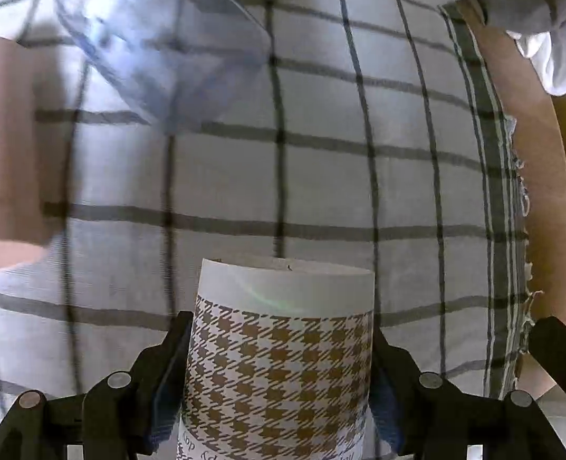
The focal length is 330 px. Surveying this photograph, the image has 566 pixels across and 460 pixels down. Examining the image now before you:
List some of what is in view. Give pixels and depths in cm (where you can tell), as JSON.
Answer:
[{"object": "clear bluish cup", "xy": [157, 37]}, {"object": "paper cup", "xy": [278, 406], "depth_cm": 6.7}, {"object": "checked cloth", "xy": [331, 174], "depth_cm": 18.6}]

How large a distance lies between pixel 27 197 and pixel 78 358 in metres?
0.087

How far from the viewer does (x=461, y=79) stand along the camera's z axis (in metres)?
0.234

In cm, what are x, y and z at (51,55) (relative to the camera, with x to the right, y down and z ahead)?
(-14.0, -10.8, 13.9)

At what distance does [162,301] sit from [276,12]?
0.644 ft

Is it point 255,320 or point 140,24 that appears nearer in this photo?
point 255,320

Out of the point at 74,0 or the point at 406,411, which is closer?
the point at 406,411

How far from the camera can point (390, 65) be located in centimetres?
21.0

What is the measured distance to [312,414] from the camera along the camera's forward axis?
0.223ft

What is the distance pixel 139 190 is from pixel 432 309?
197 mm

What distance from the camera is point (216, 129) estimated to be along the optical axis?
0.168 m

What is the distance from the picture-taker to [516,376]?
23.4 centimetres

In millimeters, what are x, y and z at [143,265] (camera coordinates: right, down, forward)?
(-70, 18, 151)

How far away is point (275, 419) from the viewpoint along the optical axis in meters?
0.067

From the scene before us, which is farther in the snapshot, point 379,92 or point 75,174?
point 379,92

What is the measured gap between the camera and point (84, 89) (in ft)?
0.477

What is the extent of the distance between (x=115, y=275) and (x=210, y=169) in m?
0.074

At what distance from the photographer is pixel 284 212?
17.6 cm
